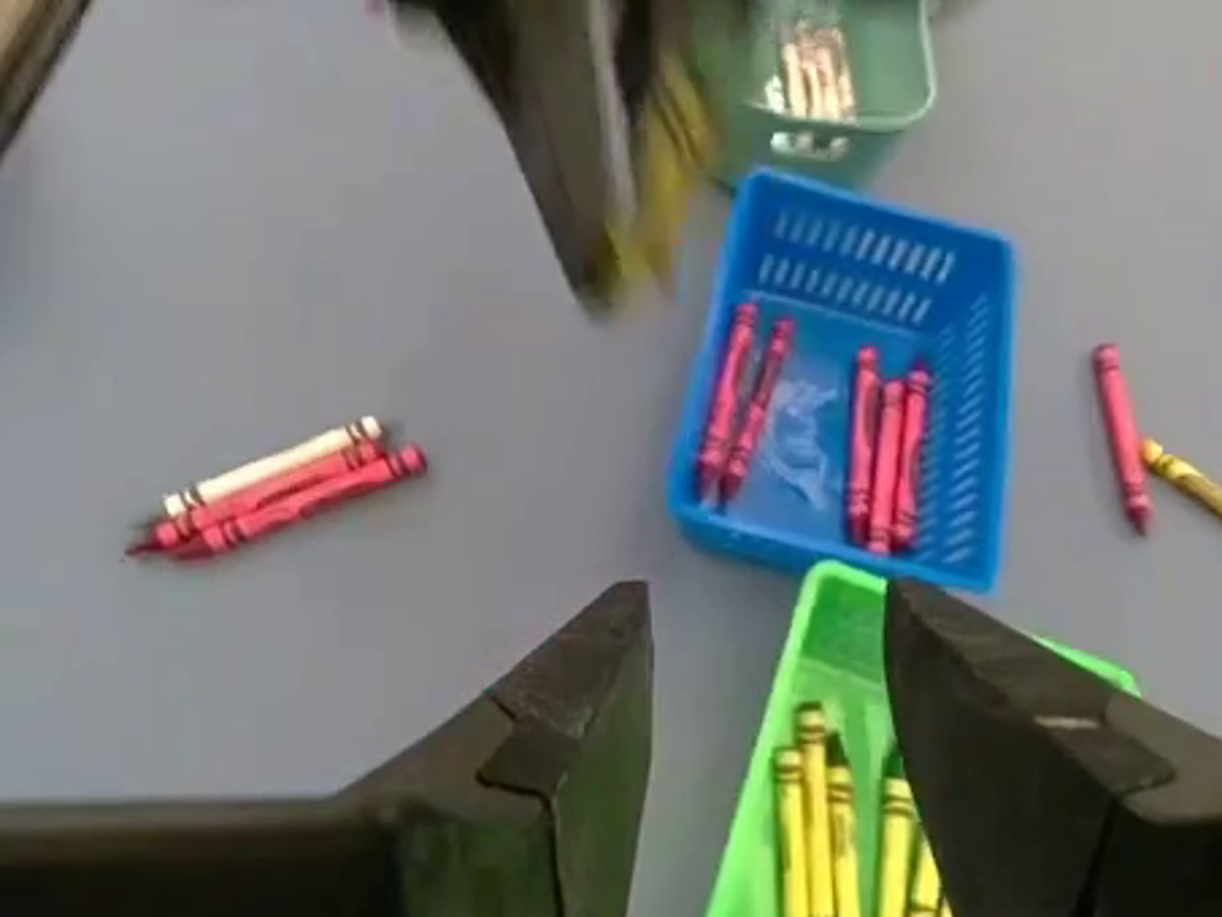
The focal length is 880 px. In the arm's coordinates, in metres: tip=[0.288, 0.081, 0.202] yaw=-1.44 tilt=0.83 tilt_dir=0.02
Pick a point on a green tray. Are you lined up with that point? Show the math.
Green tray: pixel (834, 650)
Spot straight below the gripper: (637, 814)
Error right in the picture ≈ 0.068 m
Error up in the picture ≈ 0.056 m
Picture right, in the arm's axes = (cos(yaw), sin(yaw)) = (cos(-1.44), sin(-1.44)) = (0.130, -0.991)
Picture up, in the arm's axes = (-sin(yaw), cos(yaw)) = (0.991, 0.130)
Move = error right * picture right + error up * picture up = 0.068 * (0.130, -0.991) + 0.056 * (0.991, 0.130) = (0.064, -0.060) m
New position = tip + move = (0.288, 0.081) + (0.064, -0.060) = (0.352, 0.021) m
Distance to move = sqrt(0.064^2 + (-0.060)^2) = 0.088 m
Lined up (within 0.02 m)? 0.088 >= 0.02, so no
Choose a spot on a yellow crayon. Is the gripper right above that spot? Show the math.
Yellow crayon: pixel (1177, 472)
Spot straight below the gripper: (637, 814)
Error right in the picture ≈ 0.229 m
Error up in the picture ≈ 0.142 m
Picture right, in the arm's axes = (cos(yaw), sin(yaw)) = (cos(-1.44), sin(-1.44)) = (0.130, -0.991)
Picture up, in the arm's axes = (-sin(yaw), cos(yaw)) = (0.991, 0.130)
Move = error right * picture right + error up * picture up = 0.229 * (0.130, -0.991) + 0.142 * (0.991, 0.130) = (0.170, -0.208) m
New position = tip + move = (0.288, 0.081) + (0.170, -0.208) = (0.458, -0.127) m
Distance to move = sqrt(0.170^2 + (-0.208)^2) = 0.269 m
Lined up (within 0.02 m)? 0.269 >= 0.02, so no
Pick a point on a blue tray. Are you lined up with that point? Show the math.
Blue tray: pixel (888, 279)
Spot straight below the gripper: (637, 814)
Error right in the picture ≈ 0.096 m
Error up in the picture ≈ 0.209 m
Picture right, in the arm's axes = (cos(yaw), sin(yaw)) = (cos(-1.44), sin(-1.44)) = (0.130, -0.991)
Picture up, in the arm's axes = (-sin(yaw), cos(yaw)) = (0.991, 0.130)
Move = error right * picture right + error up * picture up = 0.096 * (0.130, -0.991) + 0.209 * (0.991, 0.130) = (0.220, -0.068) m
New position = tip + move = (0.288, 0.081) + (0.220, -0.068) = (0.508, 0.013) m
Distance to move = sqrt(0.220^2 + (-0.068)^2) = 0.230 m
Lined up (within 0.02 m)? 0.230 >= 0.02, so no
